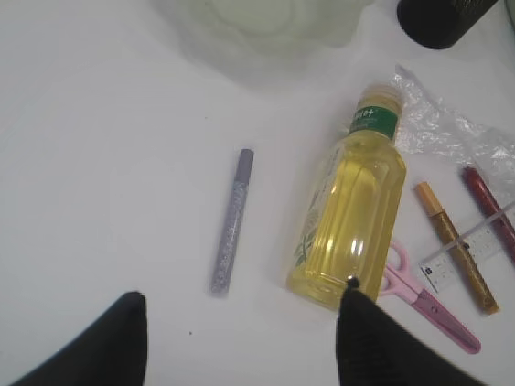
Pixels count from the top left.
Query: From the camera's own point of view, is the pink scissors toward its left or right?
A: left
B: right
Result: B
Query: If the gripper must move away from the pink scissors, should it shift left or right in this view?
A: left
B: right
Result: A
